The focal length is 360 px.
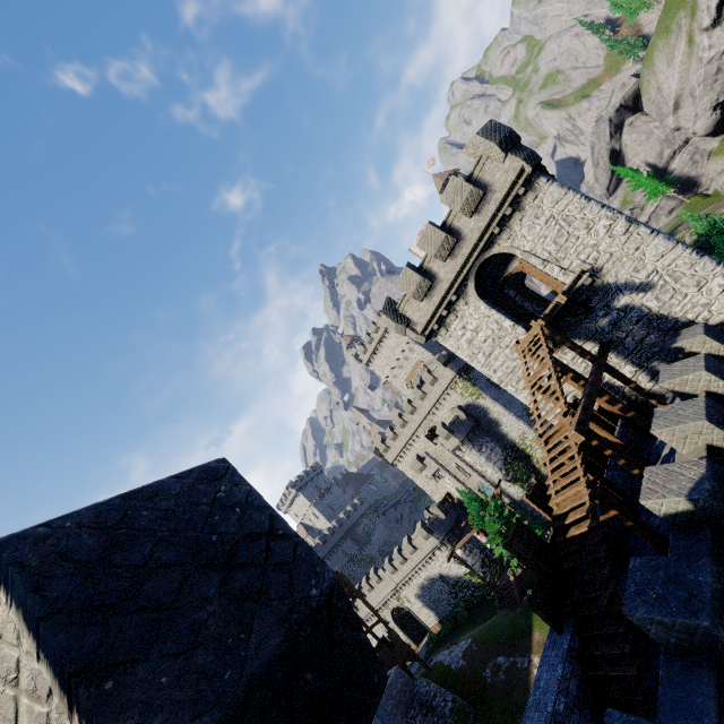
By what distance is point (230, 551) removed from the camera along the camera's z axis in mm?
2074

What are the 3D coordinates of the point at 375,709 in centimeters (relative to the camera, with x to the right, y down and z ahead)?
(7, 196, 204)

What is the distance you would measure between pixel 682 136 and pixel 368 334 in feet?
202

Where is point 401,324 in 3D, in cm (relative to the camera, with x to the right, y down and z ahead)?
(234, -228, 2175)

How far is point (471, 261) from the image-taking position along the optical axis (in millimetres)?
19250

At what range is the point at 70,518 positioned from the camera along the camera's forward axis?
5.75 feet

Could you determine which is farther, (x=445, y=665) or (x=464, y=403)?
(x=464, y=403)

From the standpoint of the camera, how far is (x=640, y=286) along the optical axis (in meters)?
16.1

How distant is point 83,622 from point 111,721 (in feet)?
1.21

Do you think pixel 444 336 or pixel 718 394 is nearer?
pixel 718 394

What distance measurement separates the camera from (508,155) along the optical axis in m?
17.0

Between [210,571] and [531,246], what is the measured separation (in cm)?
1973

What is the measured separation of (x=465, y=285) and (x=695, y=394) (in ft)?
36.2

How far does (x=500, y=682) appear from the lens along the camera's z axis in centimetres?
2842

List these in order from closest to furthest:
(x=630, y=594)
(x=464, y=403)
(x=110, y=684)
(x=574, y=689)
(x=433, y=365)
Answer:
1. (x=110, y=684)
2. (x=630, y=594)
3. (x=574, y=689)
4. (x=464, y=403)
5. (x=433, y=365)

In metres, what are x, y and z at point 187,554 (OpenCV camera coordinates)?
(-0.93, 1.02, 1.92)

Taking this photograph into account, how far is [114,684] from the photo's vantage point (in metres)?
1.36

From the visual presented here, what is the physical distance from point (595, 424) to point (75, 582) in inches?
658

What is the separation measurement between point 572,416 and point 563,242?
948 cm

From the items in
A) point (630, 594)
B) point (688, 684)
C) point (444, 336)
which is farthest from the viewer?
point (444, 336)

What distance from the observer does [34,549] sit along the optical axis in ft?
5.15

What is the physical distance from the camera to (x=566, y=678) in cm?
870

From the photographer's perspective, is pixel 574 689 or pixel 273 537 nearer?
pixel 273 537
